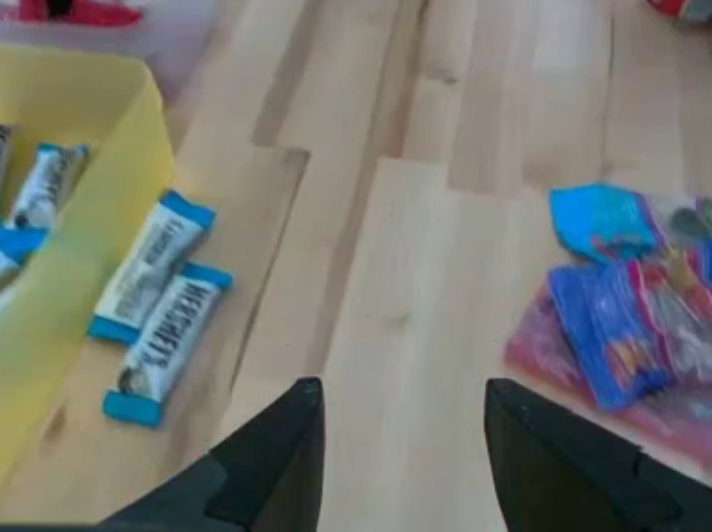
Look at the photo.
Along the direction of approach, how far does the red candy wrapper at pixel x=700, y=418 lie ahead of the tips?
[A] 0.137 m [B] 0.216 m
A
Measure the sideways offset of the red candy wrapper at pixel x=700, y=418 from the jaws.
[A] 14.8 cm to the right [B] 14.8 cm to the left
A
